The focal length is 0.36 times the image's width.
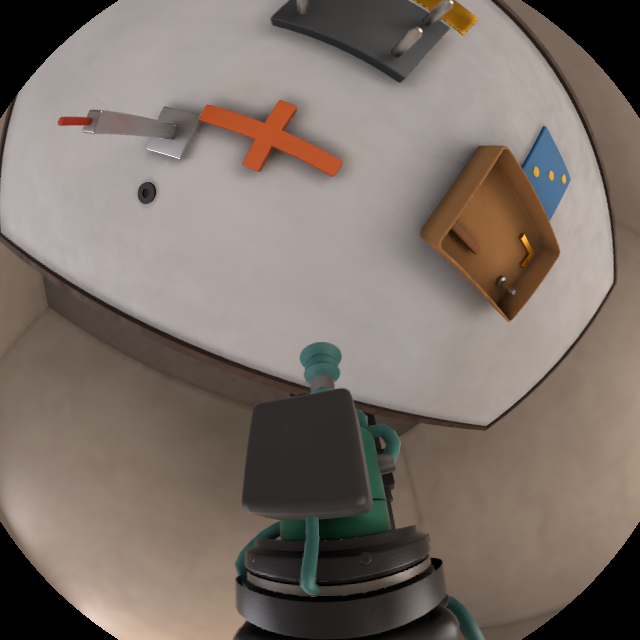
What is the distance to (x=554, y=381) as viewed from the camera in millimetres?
1046

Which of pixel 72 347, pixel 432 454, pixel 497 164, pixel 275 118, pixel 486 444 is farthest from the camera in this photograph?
pixel 432 454

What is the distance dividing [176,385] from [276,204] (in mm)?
1789

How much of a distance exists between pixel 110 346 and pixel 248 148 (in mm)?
2041

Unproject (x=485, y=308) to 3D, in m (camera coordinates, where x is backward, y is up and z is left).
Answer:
(-0.323, 0.020, -0.287)

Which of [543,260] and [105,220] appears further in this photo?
[543,260]

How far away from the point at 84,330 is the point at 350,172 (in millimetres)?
2283

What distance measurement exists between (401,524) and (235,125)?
8.411 feet

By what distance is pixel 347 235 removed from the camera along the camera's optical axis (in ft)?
0.816

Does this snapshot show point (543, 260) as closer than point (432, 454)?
Yes

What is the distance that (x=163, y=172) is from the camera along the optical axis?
180 millimetres

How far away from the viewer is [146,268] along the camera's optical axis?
0.247m

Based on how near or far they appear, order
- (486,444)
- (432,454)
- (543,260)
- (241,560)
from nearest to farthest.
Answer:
(241,560) < (543,260) < (486,444) < (432,454)

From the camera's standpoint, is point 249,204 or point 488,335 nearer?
point 249,204

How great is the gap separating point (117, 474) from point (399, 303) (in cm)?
171.2

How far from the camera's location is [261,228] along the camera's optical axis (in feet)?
0.779

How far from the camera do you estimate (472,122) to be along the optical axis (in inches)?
6.18

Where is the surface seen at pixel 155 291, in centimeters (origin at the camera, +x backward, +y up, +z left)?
(-26.9, 4.1, 23.9)

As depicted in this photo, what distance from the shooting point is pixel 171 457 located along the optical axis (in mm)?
1079

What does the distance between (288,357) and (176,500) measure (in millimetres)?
1430

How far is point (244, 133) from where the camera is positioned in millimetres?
161

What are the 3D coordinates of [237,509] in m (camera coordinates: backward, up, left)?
(-1.047, -1.228, 0.535)

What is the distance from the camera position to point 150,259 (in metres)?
0.241
